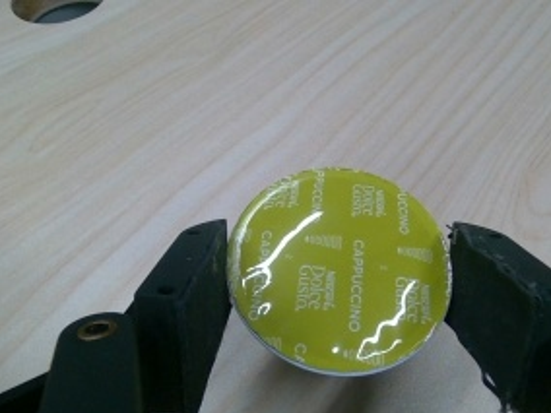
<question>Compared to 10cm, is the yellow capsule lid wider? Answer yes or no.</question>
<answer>No</answer>
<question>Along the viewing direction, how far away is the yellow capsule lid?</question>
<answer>8.4cm</answer>
